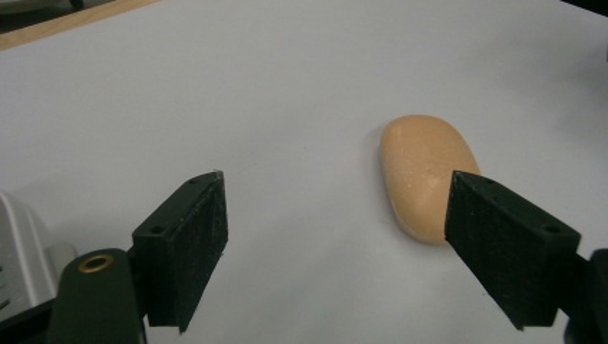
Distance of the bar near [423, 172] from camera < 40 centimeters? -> yes
